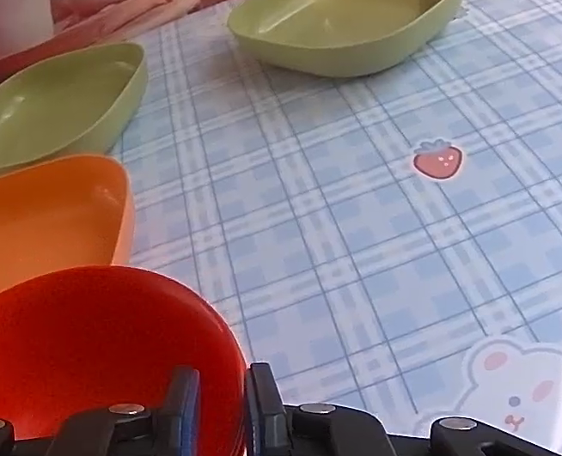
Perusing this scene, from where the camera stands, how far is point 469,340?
23.3cm

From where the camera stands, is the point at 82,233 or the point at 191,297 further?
the point at 82,233

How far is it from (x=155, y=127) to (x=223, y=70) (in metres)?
0.070

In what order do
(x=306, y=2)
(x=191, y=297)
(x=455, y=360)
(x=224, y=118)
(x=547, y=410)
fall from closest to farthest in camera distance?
(x=191, y=297)
(x=547, y=410)
(x=455, y=360)
(x=224, y=118)
(x=306, y=2)

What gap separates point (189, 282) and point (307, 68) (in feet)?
0.526

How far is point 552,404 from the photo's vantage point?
20.4cm

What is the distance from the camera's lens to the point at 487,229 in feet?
0.885

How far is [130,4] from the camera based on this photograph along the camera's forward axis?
0.685m

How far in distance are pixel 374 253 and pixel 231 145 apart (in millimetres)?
128

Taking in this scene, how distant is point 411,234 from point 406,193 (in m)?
0.027

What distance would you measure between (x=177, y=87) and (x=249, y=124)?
0.091 m

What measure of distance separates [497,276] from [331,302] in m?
0.070

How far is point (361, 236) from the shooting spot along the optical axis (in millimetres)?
288

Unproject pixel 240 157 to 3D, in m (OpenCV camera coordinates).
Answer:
(-0.023, -0.039, 0.357)

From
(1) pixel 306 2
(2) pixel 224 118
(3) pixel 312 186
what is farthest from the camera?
(1) pixel 306 2

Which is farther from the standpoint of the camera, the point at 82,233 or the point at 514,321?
the point at 82,233

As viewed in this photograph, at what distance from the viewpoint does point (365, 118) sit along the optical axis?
0.353 m

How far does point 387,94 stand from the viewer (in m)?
0.364

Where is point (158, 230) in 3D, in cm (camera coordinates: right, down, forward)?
(-6.3, 0.1, 33.1)

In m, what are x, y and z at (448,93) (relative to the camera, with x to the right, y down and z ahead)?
(0.095, -0.075, 0.349)

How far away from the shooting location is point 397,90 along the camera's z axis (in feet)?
1.196

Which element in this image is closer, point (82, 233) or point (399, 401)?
point (399, 401)

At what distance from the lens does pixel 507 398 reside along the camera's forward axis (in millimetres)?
211
